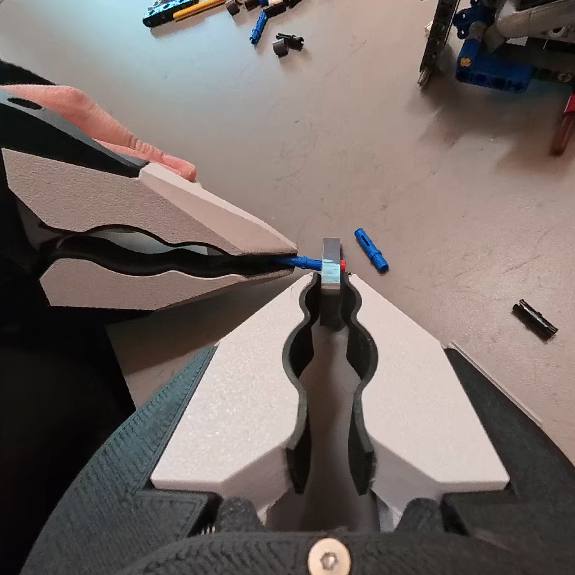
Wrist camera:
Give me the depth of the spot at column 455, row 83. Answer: roughly 17.8 cm
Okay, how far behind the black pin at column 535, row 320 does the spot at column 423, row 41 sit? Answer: roughly 8.0 cm
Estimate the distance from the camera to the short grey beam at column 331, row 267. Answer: roughly 14.9 cm
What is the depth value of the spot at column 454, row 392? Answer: roughly 7.6 cm
